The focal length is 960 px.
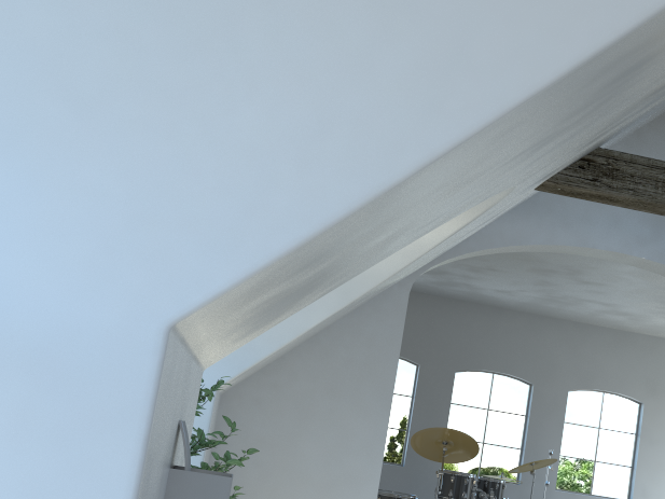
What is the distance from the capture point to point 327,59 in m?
1.37

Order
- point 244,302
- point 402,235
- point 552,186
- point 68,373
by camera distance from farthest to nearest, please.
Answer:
point 552,186 > point 402,235 > point 244,302 > point 68,373

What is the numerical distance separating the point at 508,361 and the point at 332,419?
5.81 metres

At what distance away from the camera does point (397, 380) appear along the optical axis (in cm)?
1105

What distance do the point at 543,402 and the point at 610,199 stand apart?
6.61m

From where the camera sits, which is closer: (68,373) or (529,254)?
(68,373)

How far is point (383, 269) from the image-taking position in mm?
4427

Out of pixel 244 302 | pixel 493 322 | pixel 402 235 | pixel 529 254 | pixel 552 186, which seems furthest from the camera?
pixel 493 322

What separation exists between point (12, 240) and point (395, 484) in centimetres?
982

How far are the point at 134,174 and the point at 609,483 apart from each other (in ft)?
35.2

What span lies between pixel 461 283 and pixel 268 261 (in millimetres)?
8809

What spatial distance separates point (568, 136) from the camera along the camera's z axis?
8.72 feet

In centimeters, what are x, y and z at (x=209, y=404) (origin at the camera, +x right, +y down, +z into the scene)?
(-58, 73, 449)

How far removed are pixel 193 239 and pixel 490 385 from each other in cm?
1012

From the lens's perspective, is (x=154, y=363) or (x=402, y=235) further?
(x=402, y=235)

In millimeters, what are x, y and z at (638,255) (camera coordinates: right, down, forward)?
(1971, 40, 6062)

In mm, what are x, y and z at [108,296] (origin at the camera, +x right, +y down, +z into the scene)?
(-315, 68, 1366)

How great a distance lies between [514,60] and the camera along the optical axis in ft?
4.50

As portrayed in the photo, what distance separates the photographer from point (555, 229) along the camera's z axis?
19.8 feet

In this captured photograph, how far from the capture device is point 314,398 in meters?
5.71

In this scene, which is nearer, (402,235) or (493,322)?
(402,235)

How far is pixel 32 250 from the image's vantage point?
1365 millimetres

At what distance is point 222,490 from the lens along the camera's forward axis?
76.0 inches
